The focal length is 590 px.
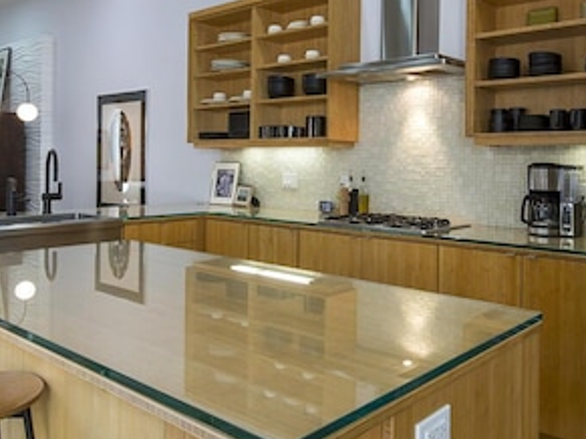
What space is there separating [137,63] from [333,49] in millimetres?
2699

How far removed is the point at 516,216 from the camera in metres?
3.31

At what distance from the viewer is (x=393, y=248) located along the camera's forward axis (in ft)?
10.5

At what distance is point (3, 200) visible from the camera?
7.35m

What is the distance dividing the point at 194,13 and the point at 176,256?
2.99 metres

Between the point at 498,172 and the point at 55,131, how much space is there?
5413 mm

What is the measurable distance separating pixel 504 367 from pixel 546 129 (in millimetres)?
1948

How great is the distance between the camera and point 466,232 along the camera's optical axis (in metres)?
3.13

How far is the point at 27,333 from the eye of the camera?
4.44 feet

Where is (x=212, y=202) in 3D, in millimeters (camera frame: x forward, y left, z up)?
(4999, 664, 158)

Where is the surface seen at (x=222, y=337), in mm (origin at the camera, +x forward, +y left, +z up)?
(1292, 146, -246)

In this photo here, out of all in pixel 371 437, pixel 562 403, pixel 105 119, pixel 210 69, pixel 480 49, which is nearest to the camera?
pixel 371 437

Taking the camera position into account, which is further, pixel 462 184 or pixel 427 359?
pixel 462 184

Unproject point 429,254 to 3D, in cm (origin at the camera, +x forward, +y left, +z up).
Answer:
(305, -71, -17)

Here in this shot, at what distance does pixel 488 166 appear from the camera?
3.43 metres

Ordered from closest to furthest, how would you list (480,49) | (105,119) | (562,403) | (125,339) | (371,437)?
(371,437)
(125,339)
(562,403)
(480,49)
(105,119)

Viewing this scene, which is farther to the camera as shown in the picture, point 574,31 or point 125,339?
point 574,31

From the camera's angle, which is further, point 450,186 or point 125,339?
point 450,186

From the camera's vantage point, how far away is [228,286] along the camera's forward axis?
178 centimetres

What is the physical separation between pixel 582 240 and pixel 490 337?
185 cm

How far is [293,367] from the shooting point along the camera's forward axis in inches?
43.4

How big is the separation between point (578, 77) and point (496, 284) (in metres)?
1.09

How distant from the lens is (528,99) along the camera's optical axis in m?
3.21
